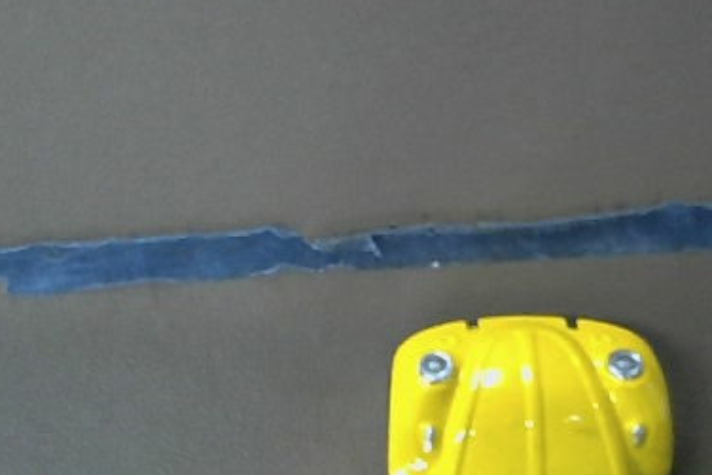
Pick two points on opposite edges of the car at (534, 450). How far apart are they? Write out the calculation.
Physical span ≈ 4.7 cm
Endpoints: (389, 450), (673, 450)
Apparent span = 673 - 389 = 284 px
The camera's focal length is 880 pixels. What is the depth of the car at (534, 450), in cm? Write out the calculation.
Distance from the camera = focal length × physical span / apparent span = 880 × 4.7 / 284 = 14.6 cm
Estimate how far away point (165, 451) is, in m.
0.17
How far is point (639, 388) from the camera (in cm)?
14.5
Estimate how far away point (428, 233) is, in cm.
16.1
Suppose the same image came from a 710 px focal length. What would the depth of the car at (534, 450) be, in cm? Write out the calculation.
Distance from the camera = focal length × physical span / apparent span = 710 × 4.7 / 284 = 11.8 cm
